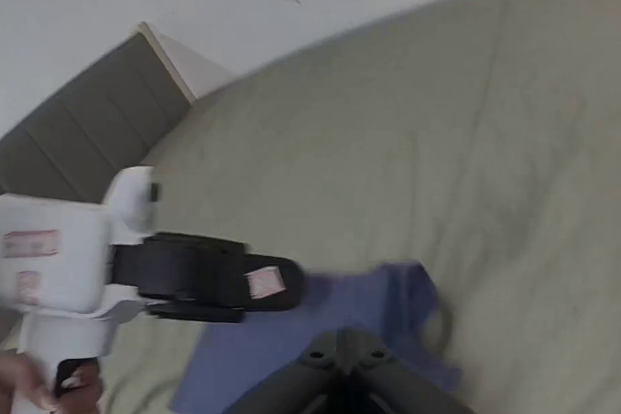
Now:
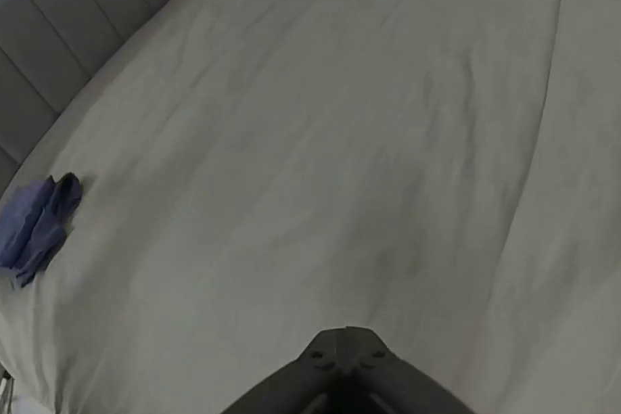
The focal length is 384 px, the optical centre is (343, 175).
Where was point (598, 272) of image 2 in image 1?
[503, 263]
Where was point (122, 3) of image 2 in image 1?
[146, 117]
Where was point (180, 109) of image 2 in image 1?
[202, 200]
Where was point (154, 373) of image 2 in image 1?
[183, 383]
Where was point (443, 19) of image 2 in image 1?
[398, 107]
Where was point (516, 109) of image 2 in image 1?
[446, 163]
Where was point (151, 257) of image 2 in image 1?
hidden
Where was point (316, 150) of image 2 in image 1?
[304, 215]
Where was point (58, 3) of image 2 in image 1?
[91, 117]
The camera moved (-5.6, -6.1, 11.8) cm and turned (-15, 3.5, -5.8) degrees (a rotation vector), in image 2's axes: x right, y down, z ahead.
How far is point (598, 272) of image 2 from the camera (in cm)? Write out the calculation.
In image 1: (503, 263)
Lens distortion: too large to triangulate
Depth by eye ≈ 22.0 cm
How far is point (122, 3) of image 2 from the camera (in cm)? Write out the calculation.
In image 1: (146, 117)
Lens distortion: too large to triangulate
Depth by eye ≈ 95.9 cm
